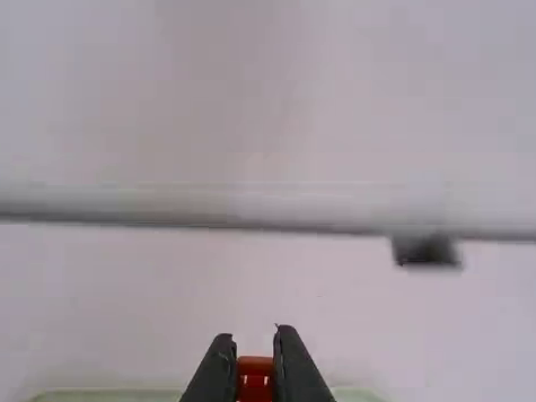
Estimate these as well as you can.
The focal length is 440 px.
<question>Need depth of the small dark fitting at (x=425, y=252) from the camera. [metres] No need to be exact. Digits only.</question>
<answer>0.42</answer>
